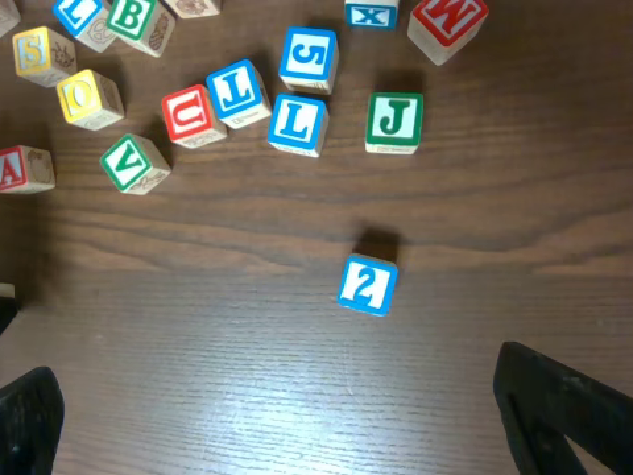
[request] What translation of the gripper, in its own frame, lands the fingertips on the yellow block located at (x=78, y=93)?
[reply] left 12.9 cm, up 3.9 cm, forward 23.4 cm
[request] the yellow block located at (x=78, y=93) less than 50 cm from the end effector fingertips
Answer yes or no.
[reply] yes
